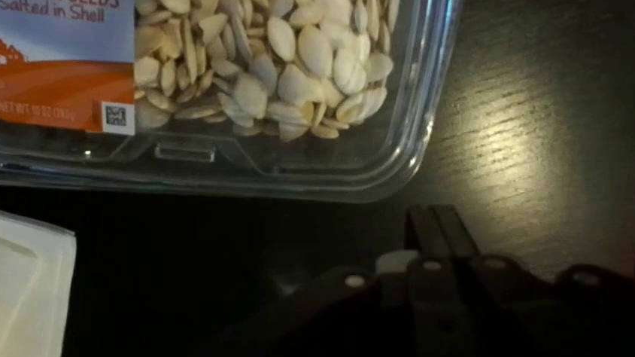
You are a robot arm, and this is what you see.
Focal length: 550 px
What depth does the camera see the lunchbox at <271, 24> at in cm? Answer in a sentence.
I'd say 20.6 cm.

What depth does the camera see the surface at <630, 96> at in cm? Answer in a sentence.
I'd say 28.5 cm.

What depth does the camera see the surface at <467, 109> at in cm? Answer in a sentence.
I'd say 28.1 cm.

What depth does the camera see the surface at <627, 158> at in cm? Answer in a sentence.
I'd say 30.3 cm.

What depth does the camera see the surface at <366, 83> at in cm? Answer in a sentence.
I'd say 22.5 cm.

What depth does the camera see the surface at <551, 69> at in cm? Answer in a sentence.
I'd say 27.5 cm.

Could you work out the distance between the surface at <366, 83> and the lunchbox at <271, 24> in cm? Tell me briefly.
About 4.6 cm.

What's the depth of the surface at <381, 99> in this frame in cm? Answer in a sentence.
Its depth is about 23.4 cm.

